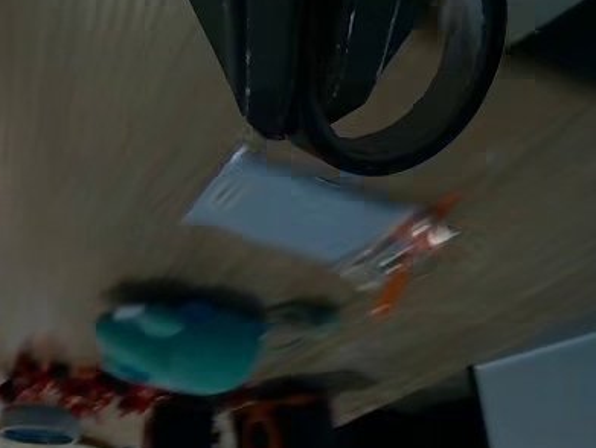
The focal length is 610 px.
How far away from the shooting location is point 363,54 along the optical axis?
0.261 ft

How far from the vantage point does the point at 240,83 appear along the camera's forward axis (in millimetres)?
79

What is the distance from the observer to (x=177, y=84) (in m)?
0.191

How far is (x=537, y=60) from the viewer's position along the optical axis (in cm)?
19.4

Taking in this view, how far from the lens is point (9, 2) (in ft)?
0.529

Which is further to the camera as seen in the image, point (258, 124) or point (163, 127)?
point (163, 127)

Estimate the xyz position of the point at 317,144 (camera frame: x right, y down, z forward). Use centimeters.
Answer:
(0.3, -1.2, 9.0)

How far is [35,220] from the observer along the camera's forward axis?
0.265 meters

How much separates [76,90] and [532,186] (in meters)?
0.175

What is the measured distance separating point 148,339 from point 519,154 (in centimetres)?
21.0

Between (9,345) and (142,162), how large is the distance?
0.876 ft

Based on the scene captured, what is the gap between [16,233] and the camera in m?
0.275

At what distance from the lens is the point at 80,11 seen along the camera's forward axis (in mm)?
165

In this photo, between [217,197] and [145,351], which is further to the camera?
[145,351]

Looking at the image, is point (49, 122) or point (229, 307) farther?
point (229, 307)

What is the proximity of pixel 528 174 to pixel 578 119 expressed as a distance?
0.032m

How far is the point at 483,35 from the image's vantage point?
0.092 metres

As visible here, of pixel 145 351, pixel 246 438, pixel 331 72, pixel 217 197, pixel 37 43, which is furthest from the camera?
pixel 246 438

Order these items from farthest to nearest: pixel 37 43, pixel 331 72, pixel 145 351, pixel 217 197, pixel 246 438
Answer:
1. pixel 246 438
2. pixel 145 351
3. pixel 217 197
4. pixel 37 43
5. pixel 331 72

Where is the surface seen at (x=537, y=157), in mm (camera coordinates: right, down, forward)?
(87, -24, 231)

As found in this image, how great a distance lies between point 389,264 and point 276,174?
0.096 meters

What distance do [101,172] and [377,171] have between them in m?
0.164

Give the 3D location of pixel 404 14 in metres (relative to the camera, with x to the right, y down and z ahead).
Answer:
(0.013, -0.026, 0.076)
